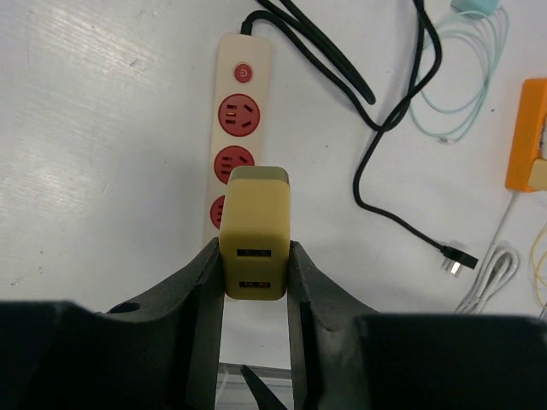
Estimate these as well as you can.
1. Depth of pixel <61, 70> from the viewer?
0.263 m
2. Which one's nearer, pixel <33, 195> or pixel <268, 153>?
pixel <33, 195>
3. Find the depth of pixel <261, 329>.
0.404 m
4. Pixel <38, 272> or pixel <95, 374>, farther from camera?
pixel <38, 272>
